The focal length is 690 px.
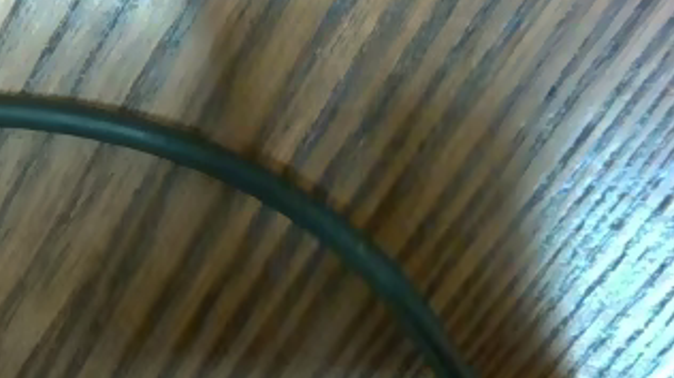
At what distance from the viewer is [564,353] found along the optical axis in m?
0.10

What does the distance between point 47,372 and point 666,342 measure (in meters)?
0.09

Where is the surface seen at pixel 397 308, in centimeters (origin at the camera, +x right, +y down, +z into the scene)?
(0.8, 1.6, 9.4)

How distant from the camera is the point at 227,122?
0.09 metres

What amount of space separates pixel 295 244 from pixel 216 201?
12 millimetres

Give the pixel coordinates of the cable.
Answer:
[248, 171]

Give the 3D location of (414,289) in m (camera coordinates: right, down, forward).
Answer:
(0.010, 0.013, 0.094)

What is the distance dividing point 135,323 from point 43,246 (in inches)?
0.65

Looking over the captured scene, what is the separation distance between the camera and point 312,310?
0.09m

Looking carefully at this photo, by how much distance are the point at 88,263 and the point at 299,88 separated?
0.121ft

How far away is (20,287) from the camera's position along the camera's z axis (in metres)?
0.09

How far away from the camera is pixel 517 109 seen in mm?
88

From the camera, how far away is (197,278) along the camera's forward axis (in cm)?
9.2

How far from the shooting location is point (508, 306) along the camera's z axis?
0.314 feet

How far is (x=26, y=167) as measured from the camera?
0.09m
